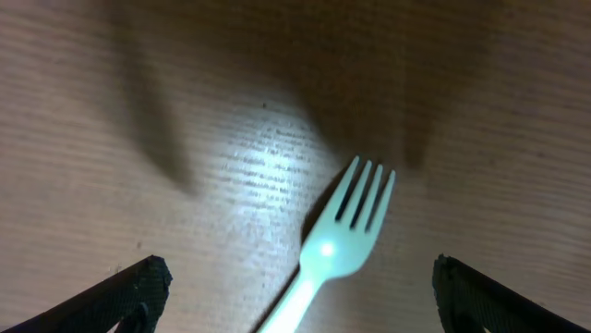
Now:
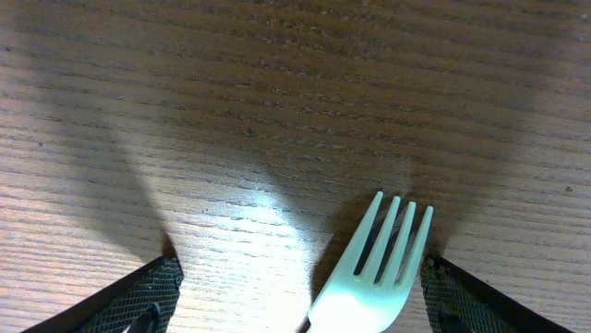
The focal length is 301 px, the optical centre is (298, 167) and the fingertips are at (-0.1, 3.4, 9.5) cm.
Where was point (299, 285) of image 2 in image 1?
[292, 233]
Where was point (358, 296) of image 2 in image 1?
[337, 239]
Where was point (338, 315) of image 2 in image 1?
[321, 255]
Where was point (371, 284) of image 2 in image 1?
[348, 228]
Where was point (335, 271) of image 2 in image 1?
[320, 218]
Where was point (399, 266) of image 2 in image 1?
[369, 214]
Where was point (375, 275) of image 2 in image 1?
[351, 221]
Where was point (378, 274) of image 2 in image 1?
[353, 220]
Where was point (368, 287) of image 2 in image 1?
[346, 231]
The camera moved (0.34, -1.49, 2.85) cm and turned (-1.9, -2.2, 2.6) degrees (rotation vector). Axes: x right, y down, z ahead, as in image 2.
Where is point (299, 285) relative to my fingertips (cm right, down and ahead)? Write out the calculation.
In image 1: (292, 233)
Lens distortion: small
With the camera's turn undone = (292, 233) rotated by (1.9, 2.2, -2.6) degrees = (306, 223)
Disparity in y = 223 - 285 = -62 px
Pixels from centre = 223 - 167 = 56 px
Depth = (focal length * move down - pixels from centre * move ahead) / disparity = (301 * (-1.49) - 56 * 2.85) / (-62) = (-448.49 - 159.6) / (-62) = -608.09 / (-62) = 9.8 cm
Right of the camera = (x - centre x) * depth / focal length = (299 - 298) * 9.8 / 301 = 0.0 cm
Down from the camera = (y - centre y) * depth / focal length = (285 - 167) * 9.8 / 301 = 3.8 cm
From the fingertips = (right, down, depth) - fingertips = (0.0, 3.8, 9.8) - (-0.1, 3.4, 9.5) = (0.1, 0.4, 0.3) cm
Between the fingers? yes
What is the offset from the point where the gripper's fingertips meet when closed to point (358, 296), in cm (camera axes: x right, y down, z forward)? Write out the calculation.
In image 1: (337, 239)
Lens distortion: small
With the camera's turn undone = (337, 239) rotated by (1.9, 2.2, -2.6) degrees = (351, 227)
Disparity in y = 227 - 296 = -69 px
Pixels from centre = 227 - 167 = 60 px
Depth = (focal length * move down - pixels from centre * move ahead) / disparity = (301 * (-1.49) - 60 * 2.85) / (-69) = (-448.49 - 171) / (-69) = -619.49 / (-69) = 9.0 cm
Right of the camera = (x - centre x) * depth / focal length = (358 - 298) * 9.0 / 301 = 1.8 cm
Down from the camera = (y - centre y) * depth / focal length = (296 - 167) * 9.0 / 301 = 3.9 cm
From the fingertips = (right, down, depth) - fingertips = (1.8, 3.9, 9.0) - (-0.1, 3.4, 9.5) = (1.9, 0.5, -0.5) cm
Between the fingers? yes
